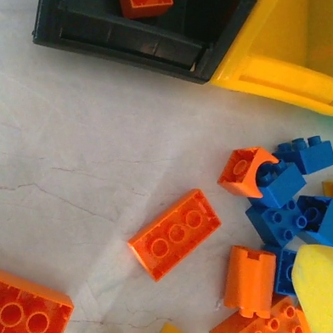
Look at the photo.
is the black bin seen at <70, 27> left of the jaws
Yes
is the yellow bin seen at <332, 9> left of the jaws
No
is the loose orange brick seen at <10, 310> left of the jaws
Yes
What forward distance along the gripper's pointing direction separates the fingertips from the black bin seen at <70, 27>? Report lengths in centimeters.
Estimated 13.8 centimeters.
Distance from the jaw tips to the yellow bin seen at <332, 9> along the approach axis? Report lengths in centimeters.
22.8 centimeters along the approach axis.
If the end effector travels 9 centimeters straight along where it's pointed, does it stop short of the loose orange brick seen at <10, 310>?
No
